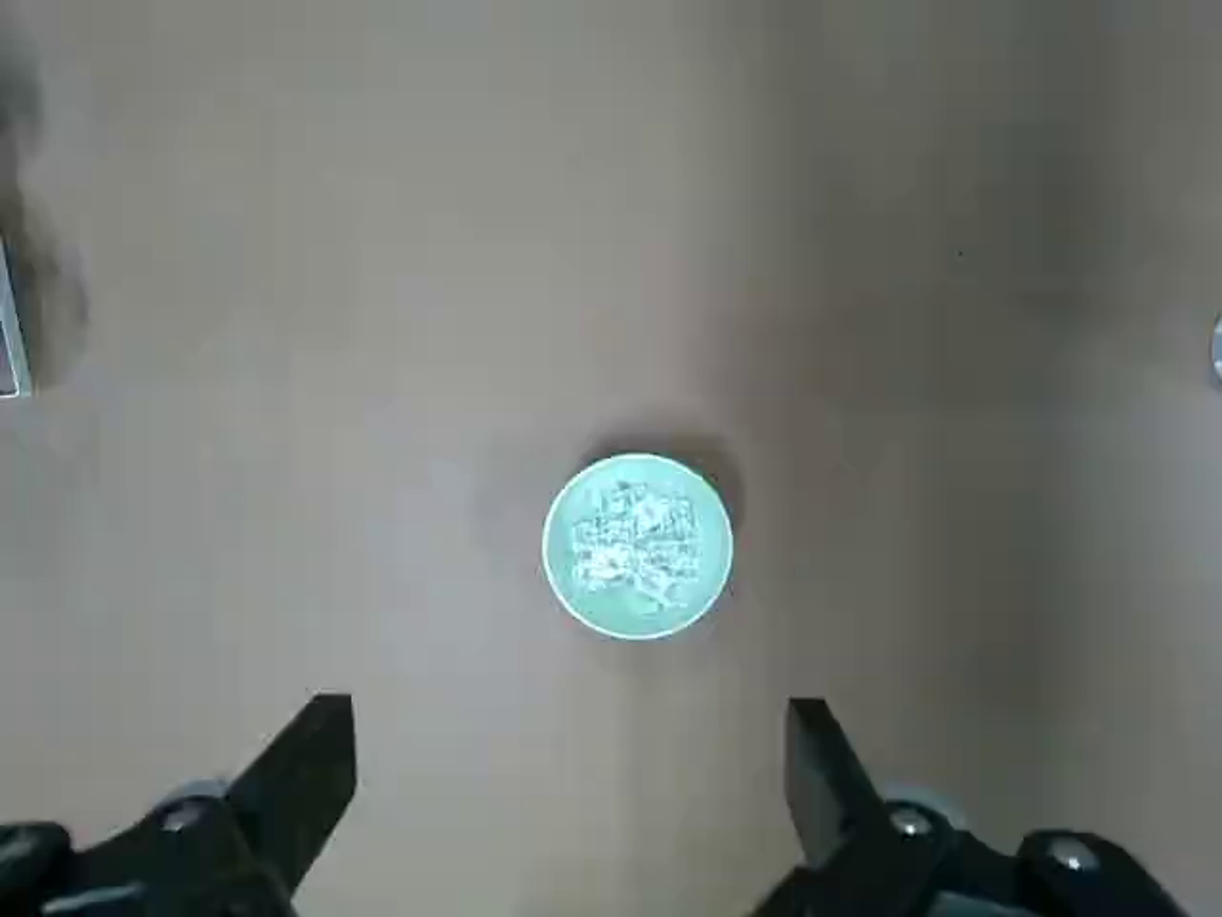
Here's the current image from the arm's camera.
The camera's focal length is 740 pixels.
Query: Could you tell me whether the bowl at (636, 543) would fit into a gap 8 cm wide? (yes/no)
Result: no
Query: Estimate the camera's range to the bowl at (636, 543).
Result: I'd estimate 56 cm.
